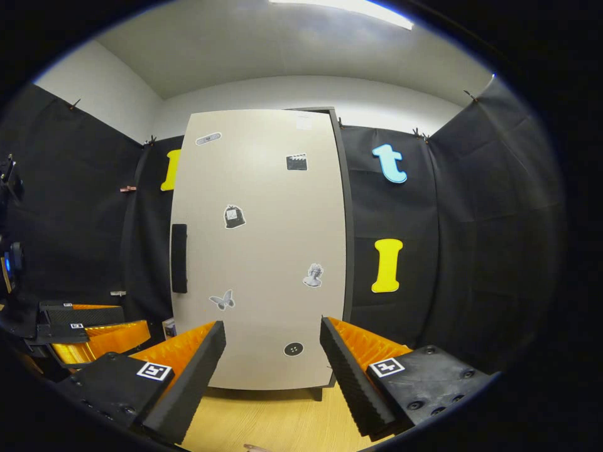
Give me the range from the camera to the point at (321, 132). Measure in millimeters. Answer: About 407 millimeters.
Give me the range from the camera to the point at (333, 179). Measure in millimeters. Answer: About 387 millimeters.
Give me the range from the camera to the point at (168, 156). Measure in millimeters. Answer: About 914 millimeters.
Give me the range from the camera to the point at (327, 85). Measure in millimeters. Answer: About 1298 millimeters.
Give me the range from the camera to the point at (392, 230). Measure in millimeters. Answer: About 948 millimeters.
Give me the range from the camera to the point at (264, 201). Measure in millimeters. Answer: About 385 millimeters.
